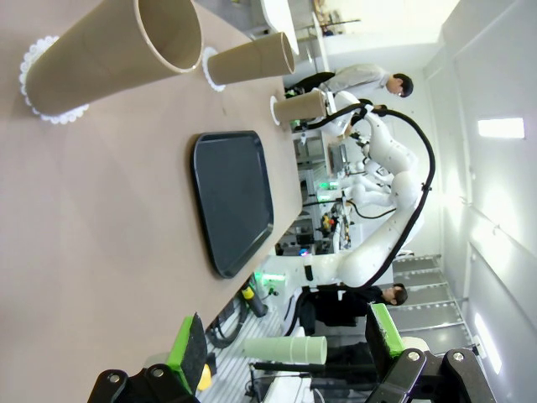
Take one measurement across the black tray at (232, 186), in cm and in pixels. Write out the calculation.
Physical size ≈ 26.3 cm
Edge pixels: (223, 133), (245, 263)
Size in the image = √((245 − 223)² + (263 − 133)²) = 132 px
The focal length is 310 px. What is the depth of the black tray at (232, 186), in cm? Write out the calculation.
Distance = focal length × physical size / size in the image = 310 × 26.3 / 132 = 61.8 cm
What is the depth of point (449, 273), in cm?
430.2
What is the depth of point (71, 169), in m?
0.26
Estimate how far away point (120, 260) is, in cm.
31.9
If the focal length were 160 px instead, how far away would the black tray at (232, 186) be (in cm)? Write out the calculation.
Distance = focal length × physical size / size in the image = 160 × 26.3 / 132 = 31.9 cm
